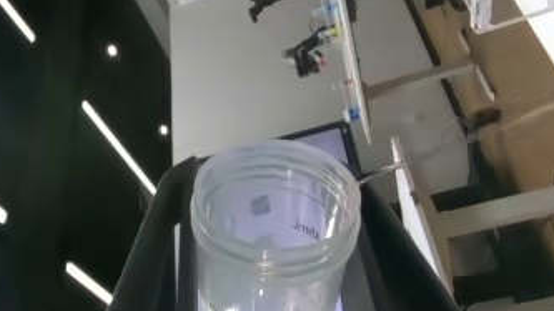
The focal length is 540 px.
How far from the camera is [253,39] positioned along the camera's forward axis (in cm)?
464.2

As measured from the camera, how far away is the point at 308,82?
4.213 m

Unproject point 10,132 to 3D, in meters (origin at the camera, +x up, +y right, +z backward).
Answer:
(0.198, -2.209, -4.273)

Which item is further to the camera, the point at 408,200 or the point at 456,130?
the point at 456,130

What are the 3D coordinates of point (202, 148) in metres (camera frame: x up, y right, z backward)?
(0.047, -0.587, -4.149)

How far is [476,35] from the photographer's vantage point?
124.94 inches

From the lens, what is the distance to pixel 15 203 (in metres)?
4.129

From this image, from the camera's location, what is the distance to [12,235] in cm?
401.6

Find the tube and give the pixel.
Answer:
(268,303)

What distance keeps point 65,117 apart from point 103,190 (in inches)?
31.90

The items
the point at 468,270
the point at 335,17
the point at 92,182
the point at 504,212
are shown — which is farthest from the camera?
the point at 92,182

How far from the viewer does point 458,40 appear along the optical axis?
356.5cm

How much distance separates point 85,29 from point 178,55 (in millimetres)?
1333

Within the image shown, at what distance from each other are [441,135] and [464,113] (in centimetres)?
21.4

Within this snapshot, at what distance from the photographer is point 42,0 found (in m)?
4.998

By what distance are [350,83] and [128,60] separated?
11.617 ft

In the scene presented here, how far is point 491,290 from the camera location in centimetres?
292.0

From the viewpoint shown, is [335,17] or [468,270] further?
[468,270]
